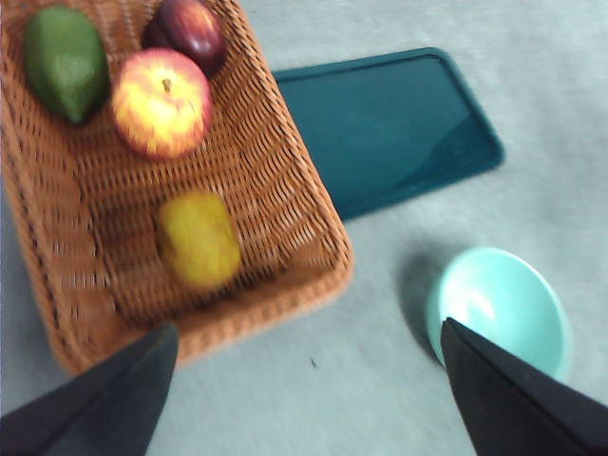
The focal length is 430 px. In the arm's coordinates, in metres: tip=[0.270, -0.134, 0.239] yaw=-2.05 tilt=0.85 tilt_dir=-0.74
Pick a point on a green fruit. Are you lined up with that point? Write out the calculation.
Green fruit: pixel (66, 62)
Spot straight below the gripper: (230, 398)
Gap right in the image: about -0.135 m
Gap up in the image: about 0.206 m
Image right, in the arm's axes = (cos(yaw), sin(yaw)) = (cos(-2.05), sin(-2.05)) = (-0.461, -0.887)
Image up, in the arm's axes = (-sin(yaw), cos(yaw)) = (0.887, -0.461)
Move = gap right * image right + gap up * image up = -0.135 * (-0.461, -0.887) + 0.206 * (0.887, -0.461) = (0.245, 0.025) m
Target = tip + move = (0.270, -0.134) + (0.245, 0.025) = (0.515, -0.109) m
Length of the move = sqrt(0.245^2 + 0.025^2) = 0.246 m
Lined up (within 0.02 m)? 0.246 >= 0.02, so no
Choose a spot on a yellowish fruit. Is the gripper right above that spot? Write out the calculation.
Yellowish fruit: pixel (197, 239)
Spot straight below the gripper: (230, 398)
Gap right in the image: about -0.035 m
Gap up in the image: about 0.092 m
Image right, in the arm's axes = (cos(yaw), sin(yaw)) = (cos(-2.05), sin(-2.05)) = (-0.461, -0.887)
Image up, in the arm's axes = (-sin(yaw), cos(yaw)) = (0.887, -0.461)
Move = gap right * image right + gap up * image up = -0.035 * (-0.461, -0.887) + 0.092 * (0.887, -0.461) = (0.098, -0.011) m
Target = tip + move = (0.270, -0.134) + (0.098, -0.011) = (0.368, -0.145) m
Length of the move = sqrt(0.098^2 + (-0.011)^2) = 0.099 m
Lined up (within 0.02 m)? 0.099 >= 0.02, so no
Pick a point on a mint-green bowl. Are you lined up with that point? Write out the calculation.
Mint-green bowl: pixel (499, 305)
Spot straight below the gripper: (230, 398)
Gap right in the image: about 0.244 m
Gap up in the image: about 0.085 m
Image right, in the arm's axes = (cos(yaw), sin(yaw)) = (cos(-2.05), sin(-2.05)) = (-0.461, -0.887)
Image up, in the arm's axes = (-sin(yaw), cos(yaw)) = (0.887, -0.461)
Move = gap right * image right + gap up * image up = 0.244 * (-0.461, -0.887) + 0.085 * (0.887, -0.461) = (-0.037, -0.256) m
Target = tip + move = (0.270, -0.134) + (-0.037, -0.256) = (0.233, -0.390) m
Length of the move = sqrt((-0.037)^2 + (-0.256)^2) = 0.259 m
Lined up (within 0.02 m)? 0.259 >= 0.02, so no
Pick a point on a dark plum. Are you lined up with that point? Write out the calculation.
Dark plum: pixel (189, 28)
Spot straight below the gripper: (230, 398)
Gap right in the image: about -0.059 m
Gap up in the image: about 0.250 m
Image right, in the arm's axes = (cos(yaw), sin(yaw)) = (cos(-2.05), sin(-2.05)) = (-0.461, -0.887)
Image up, in the arm's axes = (-sin(yaw), cos(yaw)) = (0.887, -0.461)
Move = gap right * image right + gap up * image up = -0.059 * (-0.461, -0.887) + 0.250 * (0.887, -0.461) = (0.249, -0.063) m
Target = tip + move = (0.270, -0.134) + (0.249, -0.063) = (0.519, -0.197) m
Length of the move = sqrt(0.249^2 + (-0.063)^2) = 0.257 m
Lined up (within 0.02 m)? 0.257 >= 0.02, so no
